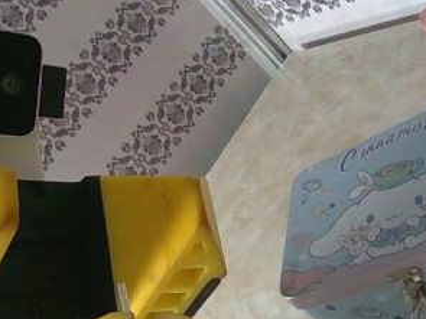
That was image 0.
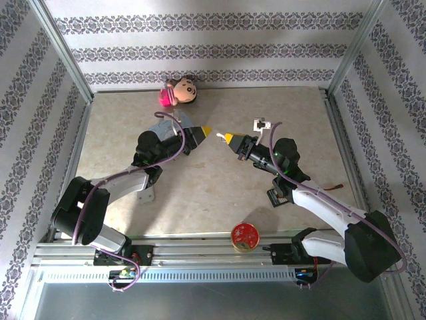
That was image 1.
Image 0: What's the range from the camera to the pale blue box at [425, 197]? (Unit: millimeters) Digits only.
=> 377
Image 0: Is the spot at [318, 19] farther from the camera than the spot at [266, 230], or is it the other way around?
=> spot at [318, 19]
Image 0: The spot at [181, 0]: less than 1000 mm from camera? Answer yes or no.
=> yes
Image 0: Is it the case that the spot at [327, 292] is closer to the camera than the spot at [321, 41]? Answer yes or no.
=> yes
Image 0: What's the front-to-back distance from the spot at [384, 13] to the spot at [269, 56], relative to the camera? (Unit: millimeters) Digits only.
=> 172
